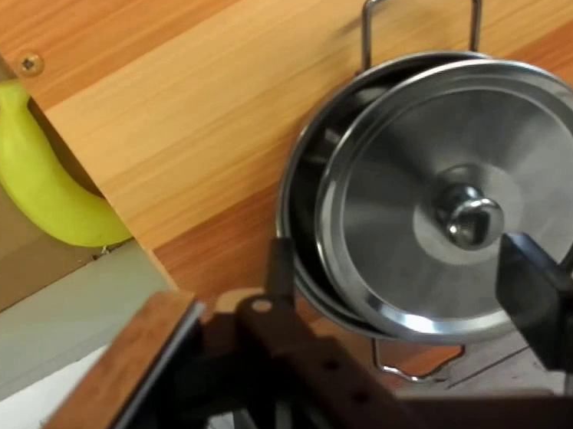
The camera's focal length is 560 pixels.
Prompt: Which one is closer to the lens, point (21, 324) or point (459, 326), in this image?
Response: point (459, 326)

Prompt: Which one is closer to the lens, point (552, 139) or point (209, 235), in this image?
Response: point (552, 139)

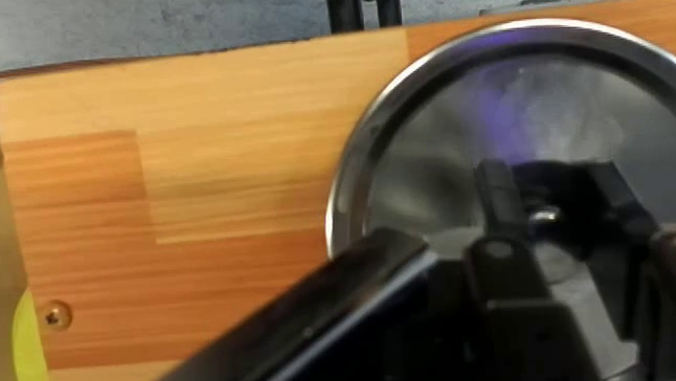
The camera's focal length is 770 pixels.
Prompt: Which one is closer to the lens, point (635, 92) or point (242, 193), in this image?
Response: point (635, 92)

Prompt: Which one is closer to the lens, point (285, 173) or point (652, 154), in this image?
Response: point (652, 154)

